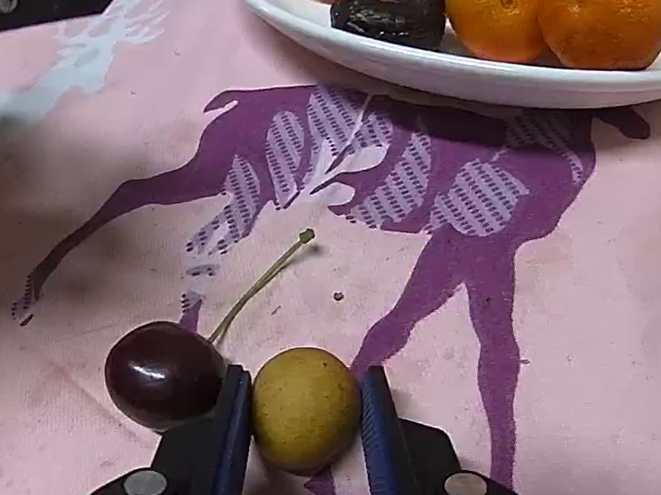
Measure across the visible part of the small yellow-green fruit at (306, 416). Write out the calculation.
Actual span ≈ 2.9 cm
Edge pixels: (306, 347), (306, 475)
Span in pixels = 475 − 347 = 128 px
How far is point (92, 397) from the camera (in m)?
0.142
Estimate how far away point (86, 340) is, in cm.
15.5
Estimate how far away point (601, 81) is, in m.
0.138
